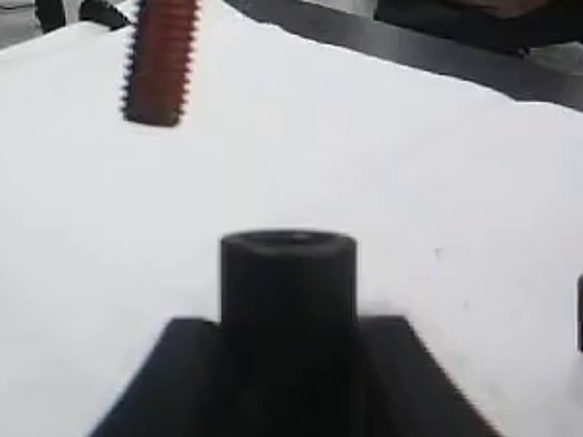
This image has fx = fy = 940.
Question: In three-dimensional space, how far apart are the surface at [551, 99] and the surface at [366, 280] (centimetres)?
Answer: It comes to 23.6 cm.

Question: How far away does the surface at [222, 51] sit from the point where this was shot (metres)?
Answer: The surface at [222, 51] sits about 0.756 m away.

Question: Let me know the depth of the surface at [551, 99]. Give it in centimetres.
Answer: I'd estimate 63.5 cm.

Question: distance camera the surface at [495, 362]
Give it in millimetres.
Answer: Close to 420 mm.

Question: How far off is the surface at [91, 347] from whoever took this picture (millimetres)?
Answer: Maybe 453 mm.

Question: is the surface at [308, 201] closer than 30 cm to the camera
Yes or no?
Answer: No

